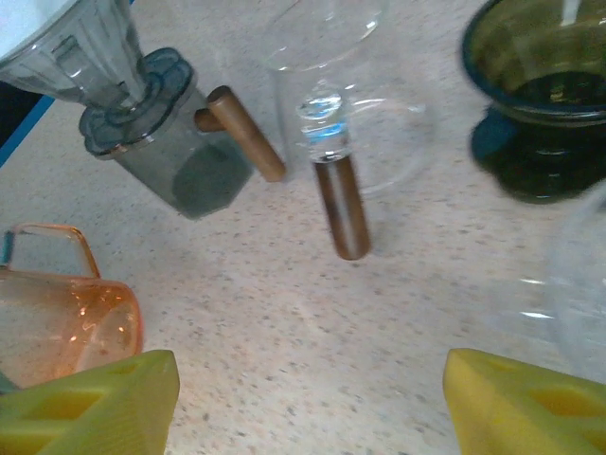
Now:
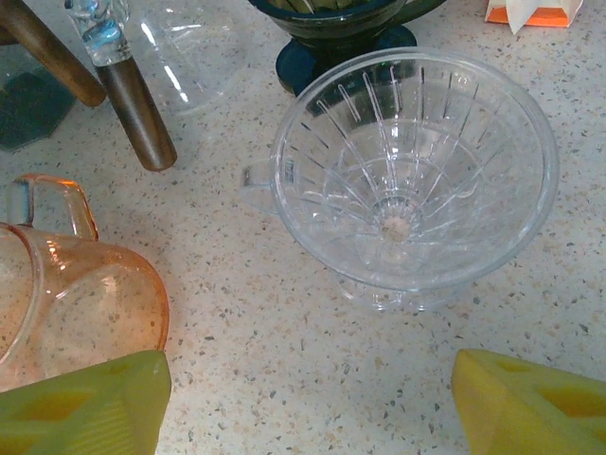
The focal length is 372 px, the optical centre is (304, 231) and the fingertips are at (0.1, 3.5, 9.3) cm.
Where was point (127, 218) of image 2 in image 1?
[305, 299]
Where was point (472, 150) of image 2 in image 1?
out of view
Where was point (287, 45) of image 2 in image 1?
[482, 121]
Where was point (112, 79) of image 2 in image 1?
[328, 175]
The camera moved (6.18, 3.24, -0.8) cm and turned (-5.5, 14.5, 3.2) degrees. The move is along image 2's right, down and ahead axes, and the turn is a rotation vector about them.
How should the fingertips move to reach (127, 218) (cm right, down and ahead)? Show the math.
Match in image 1: (305, 299)
Lens distortion: small
With the camera's turn undone = (305, 299) rotated by (5.5, -14.5, -3.2) degrees = (212, 266)
Shift in x = 212 - 127 = 85 px
Pixels from centre = 212 - 304 = -92 px
Depth = (focal length · move right - pixels from centre · move ahead) / shift = (372 · 6.18 - (-92) · (-0.8)) / 85 = (2298.96 - 73.6) / 85 = 2225.36 / 85 = 26.2 cm
Right of the camera = (x - centre x) · depth / focal length = (127 - 304) · 26.2 / 372 = -12.5 cm
Down from the camera = (y - centre y) · depth / focal length = (218 - 231) · 26.2 / 372 = -0.9 cm
From the fingertips = (right, down, depth) - fingertips = (-12.5, -0.9, 26.2) - (0.1, 3.5, 9.3) = (-12.6, -4.4, 16.9) cm
Between the fingers? no
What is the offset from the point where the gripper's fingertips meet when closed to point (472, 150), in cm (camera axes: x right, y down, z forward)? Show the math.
Match in image 1: out of view, so can't triangulate
Depth by eye ≈ 16.6 cm
Right of the camera = (x - centre x) · depth / focal length = (472 - 304) · 16.6 / 372 = 7.5 cm
Down from the camera = (y - centre y) · depth / focal length = (150 - 231) · 16.6 / 372 = -3.6 cm
From the fingertips = (right, down, depth) - fingertips = (7.5, -3.6, 16.6) - (0.1, 3.5, 9.3) = (7.4, -7.1, 7.3) cm
Between the fingers? no
